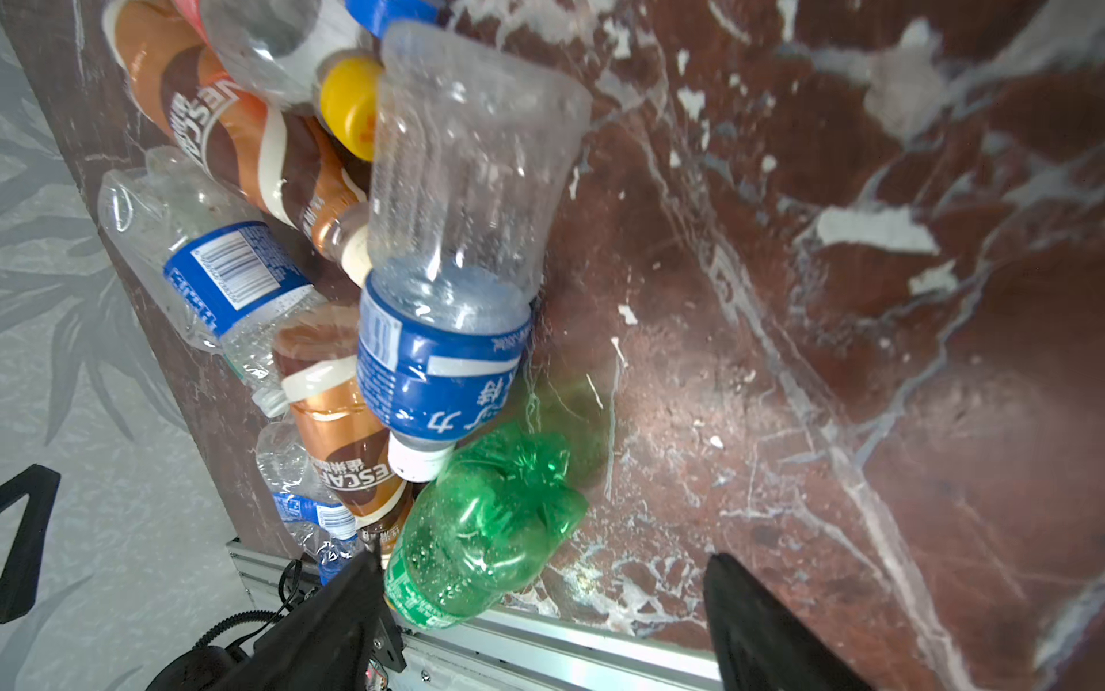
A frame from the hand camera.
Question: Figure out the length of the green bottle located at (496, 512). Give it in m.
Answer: 0.109 m

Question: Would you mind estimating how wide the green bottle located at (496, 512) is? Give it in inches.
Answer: 2.0 in

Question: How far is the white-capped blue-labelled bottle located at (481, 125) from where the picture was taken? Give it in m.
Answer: 0.099 m

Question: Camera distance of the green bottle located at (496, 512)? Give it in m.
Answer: 0.140 m

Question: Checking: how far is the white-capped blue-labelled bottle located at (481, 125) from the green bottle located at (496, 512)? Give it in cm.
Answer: 11.6 cm

